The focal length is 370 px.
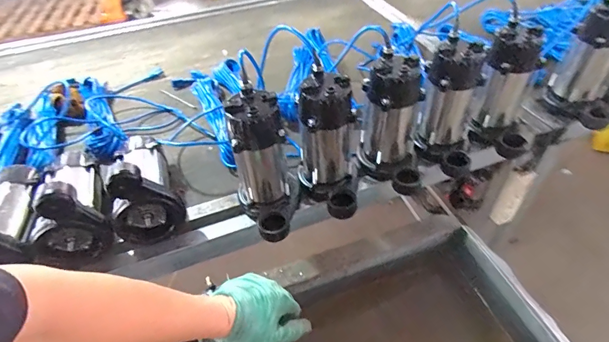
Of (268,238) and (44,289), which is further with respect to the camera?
(268,238)

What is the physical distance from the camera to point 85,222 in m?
0.62

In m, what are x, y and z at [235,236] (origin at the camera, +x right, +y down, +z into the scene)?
(-0.133, 0.127, 0.710)

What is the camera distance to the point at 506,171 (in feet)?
3.06

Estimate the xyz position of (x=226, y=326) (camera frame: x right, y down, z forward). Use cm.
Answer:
(-10.2, 20.4, 48.2)

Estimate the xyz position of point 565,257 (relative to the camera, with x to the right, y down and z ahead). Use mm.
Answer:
(1156, 383, 1636)

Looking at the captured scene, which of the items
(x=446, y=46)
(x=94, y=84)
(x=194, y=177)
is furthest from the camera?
(x=94, y=84)

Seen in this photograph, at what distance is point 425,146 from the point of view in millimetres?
789

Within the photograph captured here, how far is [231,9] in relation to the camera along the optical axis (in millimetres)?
1541

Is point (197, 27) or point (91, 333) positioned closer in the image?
point (91, 333)

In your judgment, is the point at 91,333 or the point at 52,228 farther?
the point at 52,228

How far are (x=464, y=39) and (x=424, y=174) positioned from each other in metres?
0.28

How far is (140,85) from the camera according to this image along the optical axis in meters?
1.14

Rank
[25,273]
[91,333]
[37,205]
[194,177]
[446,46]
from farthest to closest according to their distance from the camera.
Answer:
[194,177] → [446,46] → [37,205] → [91,333] → [25,273]

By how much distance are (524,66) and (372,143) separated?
0.32 meters

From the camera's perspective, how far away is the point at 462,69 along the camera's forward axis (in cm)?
67.0

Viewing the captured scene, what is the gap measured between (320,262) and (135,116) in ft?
2.27

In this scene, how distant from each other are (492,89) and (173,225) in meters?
0.69

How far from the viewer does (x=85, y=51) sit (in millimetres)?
1362

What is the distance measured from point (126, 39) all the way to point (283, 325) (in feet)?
4.39

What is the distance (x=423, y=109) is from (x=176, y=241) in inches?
22.15

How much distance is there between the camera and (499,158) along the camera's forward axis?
83.5 centimetres

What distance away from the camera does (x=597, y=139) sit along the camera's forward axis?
190.6 cm
